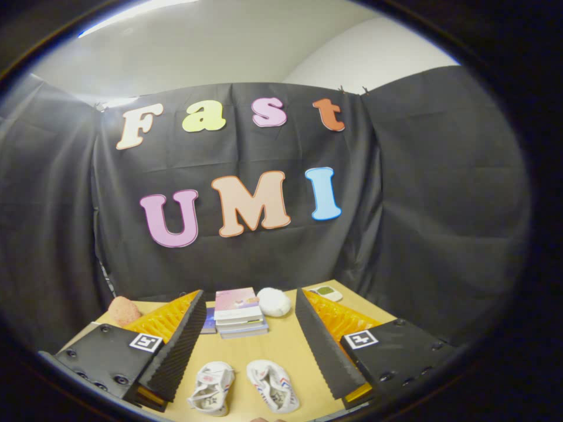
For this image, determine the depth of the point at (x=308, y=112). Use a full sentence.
In this image, the depth of the point at (x=308, y=112) is roughly 112 cm.
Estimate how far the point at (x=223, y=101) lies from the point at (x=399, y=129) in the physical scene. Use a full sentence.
The vector from the point at (x=399, y=129) to the point at (x=223, y=101) has a length of 113 cm.
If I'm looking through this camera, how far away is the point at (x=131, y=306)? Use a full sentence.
The point at (x=131, y=306) sits 53 cm from the camera.
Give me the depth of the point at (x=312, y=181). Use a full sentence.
The range from the camera to the point at (x=312, y=181) is 108 cm.
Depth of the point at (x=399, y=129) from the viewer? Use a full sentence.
Looking through the camera, the point at (x=399, y=129) is about 97 cm away.
